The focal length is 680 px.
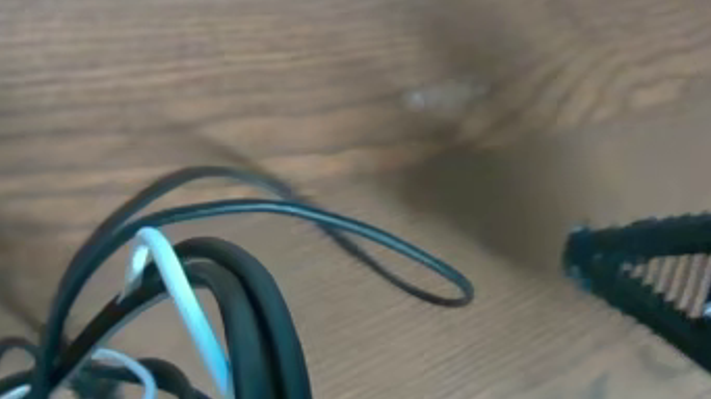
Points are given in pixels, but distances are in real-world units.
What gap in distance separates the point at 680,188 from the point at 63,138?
541 mm

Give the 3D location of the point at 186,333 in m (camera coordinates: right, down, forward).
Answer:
(-0.082, 0.065, 0.316)

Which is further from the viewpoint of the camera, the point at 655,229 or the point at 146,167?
the point at 146,167

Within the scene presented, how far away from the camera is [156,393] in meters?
0.297

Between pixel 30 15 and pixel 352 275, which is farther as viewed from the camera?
pixel 352 275

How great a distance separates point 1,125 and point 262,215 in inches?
5.37

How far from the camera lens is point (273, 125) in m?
0.389

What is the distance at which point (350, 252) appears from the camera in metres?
0.393

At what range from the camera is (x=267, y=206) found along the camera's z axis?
0.366 m

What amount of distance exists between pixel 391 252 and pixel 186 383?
0.530ft

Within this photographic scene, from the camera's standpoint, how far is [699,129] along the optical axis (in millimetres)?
697

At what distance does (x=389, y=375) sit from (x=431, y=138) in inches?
6.54

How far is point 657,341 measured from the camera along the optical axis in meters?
0.543

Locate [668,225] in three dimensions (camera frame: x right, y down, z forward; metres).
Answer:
(0.122, 0.011, 0.276)

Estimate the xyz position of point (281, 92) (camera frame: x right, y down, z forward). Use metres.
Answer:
(-0.044, -0.062, 0.400)

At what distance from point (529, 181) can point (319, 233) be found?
0.198 m

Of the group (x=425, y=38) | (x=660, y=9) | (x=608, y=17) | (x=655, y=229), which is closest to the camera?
(x=655, y=229)

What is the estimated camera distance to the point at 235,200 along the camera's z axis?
0.356 meters

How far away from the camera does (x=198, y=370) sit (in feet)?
1.027

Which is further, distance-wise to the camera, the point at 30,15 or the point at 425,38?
the point at 425,38

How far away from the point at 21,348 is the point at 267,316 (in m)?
0.230

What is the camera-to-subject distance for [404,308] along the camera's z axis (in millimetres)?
402

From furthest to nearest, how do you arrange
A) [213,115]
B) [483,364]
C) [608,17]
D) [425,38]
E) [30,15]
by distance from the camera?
[608,17] > [425,38] > [483,364] > [213,115] > [30,15]
